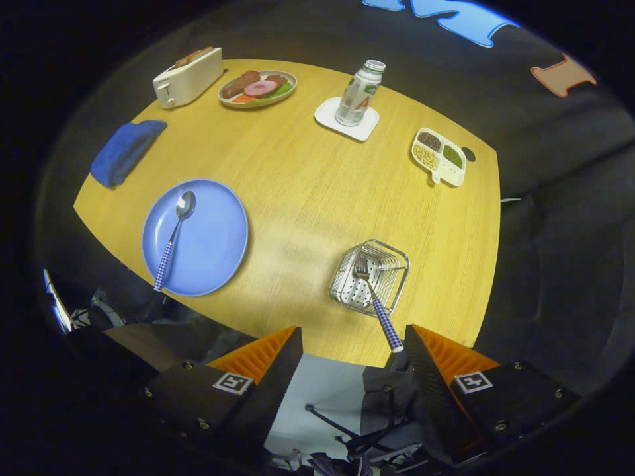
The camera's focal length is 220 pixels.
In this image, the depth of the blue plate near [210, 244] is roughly 33.3 cm.
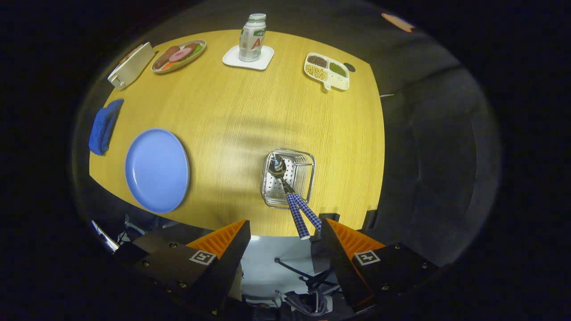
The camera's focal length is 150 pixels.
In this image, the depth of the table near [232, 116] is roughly 29.8 cm.
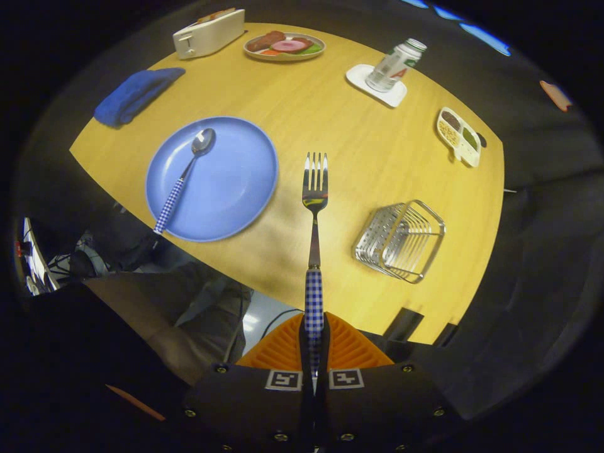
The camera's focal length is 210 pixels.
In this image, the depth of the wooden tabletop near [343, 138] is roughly 32.6 cm.
